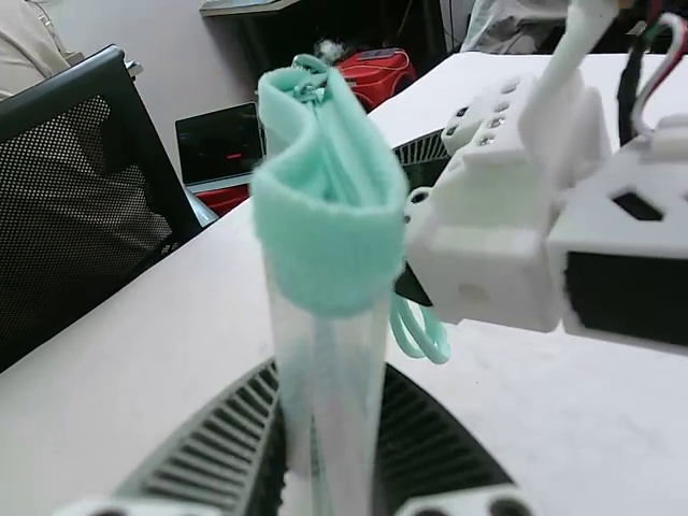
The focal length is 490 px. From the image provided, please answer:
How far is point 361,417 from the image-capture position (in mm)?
141

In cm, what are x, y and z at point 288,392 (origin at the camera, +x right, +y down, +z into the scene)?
(-1.3, 4.2, 14.4)

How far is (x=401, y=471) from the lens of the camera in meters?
0.126

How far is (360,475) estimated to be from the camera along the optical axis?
5.55 inches

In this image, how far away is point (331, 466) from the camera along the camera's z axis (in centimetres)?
14.1

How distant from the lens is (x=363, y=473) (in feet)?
0.462

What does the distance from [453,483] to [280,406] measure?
0.180 ft

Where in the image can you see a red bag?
(376, 70)

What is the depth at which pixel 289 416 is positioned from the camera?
0.145 m

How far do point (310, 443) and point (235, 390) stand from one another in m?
0.027

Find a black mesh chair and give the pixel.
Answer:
(74, 194)

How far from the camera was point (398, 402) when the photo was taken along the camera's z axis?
149 millimetres

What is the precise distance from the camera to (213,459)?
0.123m

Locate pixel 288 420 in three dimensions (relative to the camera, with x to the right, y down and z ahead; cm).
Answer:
(-1.3, 5.0, 14.5)

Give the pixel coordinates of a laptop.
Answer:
[219, 146]
